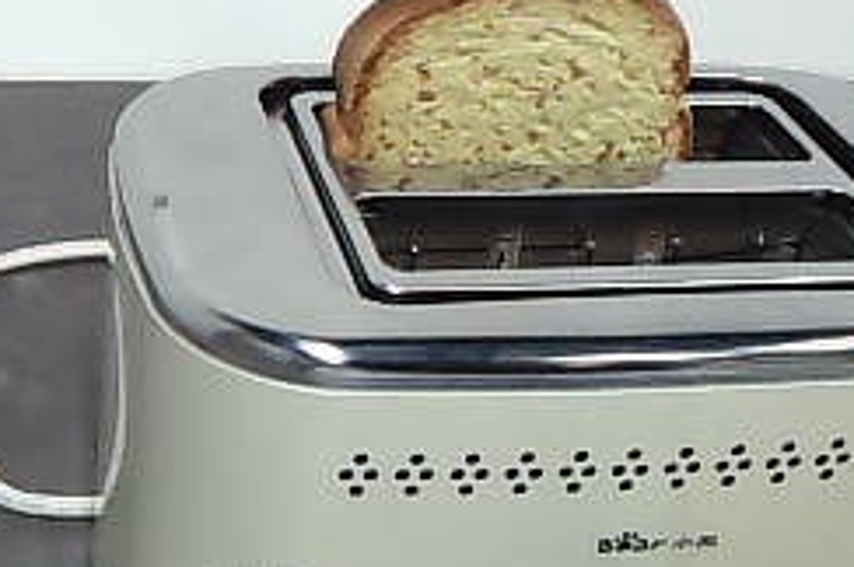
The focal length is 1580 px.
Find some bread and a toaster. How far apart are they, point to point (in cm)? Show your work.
Bread: at (547, 64), depth ≈ 43.8 cm
Toaster: at (645, 467), depth ≈ 38.1 cm
Offset across the image ≈ 10.6 cm
Depth offset = 43.8 - 38.1 = 5.7 cm
Straight-line distance = √(offset across the image² + depth offset²) = √(10.6² + 5.7²) = 12.0 cm
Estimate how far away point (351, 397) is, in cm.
35.7
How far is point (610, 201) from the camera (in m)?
0.425
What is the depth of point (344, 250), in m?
0.390
